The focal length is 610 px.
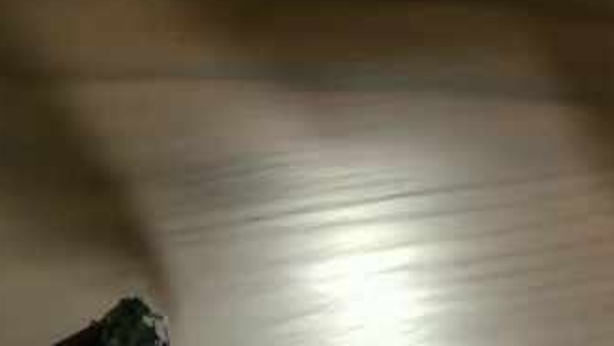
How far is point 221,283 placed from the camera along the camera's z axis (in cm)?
11.8

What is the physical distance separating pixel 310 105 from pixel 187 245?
0.035 metres

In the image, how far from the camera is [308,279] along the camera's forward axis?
0.387 feet

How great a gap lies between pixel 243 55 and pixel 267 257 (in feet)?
0.125

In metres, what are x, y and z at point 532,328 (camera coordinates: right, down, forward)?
(0.048, 0.033, 0.124)

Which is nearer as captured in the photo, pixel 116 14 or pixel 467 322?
pixel 116 14

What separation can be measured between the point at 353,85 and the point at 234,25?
0.069 ft

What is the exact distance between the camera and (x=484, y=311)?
12.2 cm

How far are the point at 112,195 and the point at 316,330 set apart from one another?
0.046m

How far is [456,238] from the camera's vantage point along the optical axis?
0.375ft

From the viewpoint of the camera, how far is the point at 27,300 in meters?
0.119

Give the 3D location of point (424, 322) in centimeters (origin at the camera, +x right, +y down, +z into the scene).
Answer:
(2.4, 3.0, 12.3)

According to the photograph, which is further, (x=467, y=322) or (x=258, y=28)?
(x=467, y=322)

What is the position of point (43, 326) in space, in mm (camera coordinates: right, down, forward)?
(-47, 28, 122)

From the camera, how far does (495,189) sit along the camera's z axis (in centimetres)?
11.0

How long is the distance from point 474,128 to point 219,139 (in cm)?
4.4

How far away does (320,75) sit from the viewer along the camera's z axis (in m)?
0.100

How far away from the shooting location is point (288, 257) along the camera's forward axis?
0.380ft

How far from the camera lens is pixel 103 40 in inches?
3.87
